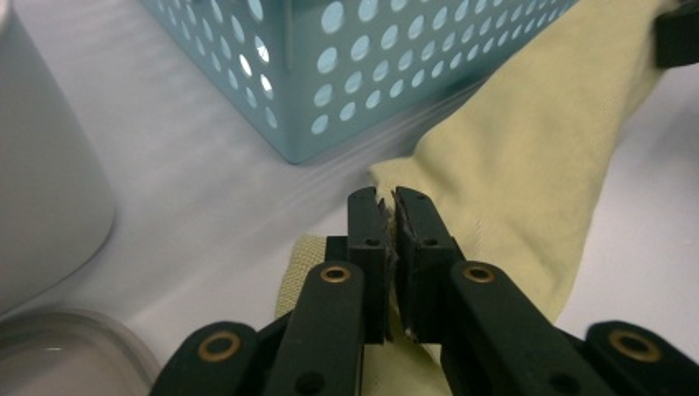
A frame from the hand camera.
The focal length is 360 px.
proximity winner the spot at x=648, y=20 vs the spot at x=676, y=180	The spot at x=648, y=20
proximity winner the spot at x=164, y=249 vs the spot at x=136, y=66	The spot at x=164, y=249
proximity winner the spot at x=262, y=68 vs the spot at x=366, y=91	The spot at x=262, y=68
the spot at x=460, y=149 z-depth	14.3 cm
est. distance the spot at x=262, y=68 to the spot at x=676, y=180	21.6 cm
